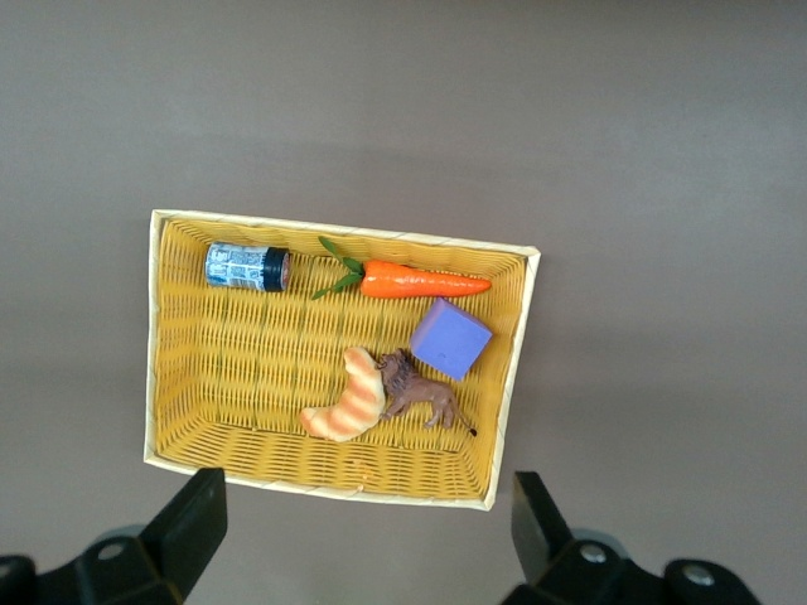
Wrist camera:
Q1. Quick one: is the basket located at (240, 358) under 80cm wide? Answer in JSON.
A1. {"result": true}

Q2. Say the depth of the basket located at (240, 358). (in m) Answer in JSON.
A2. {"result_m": 0.569}

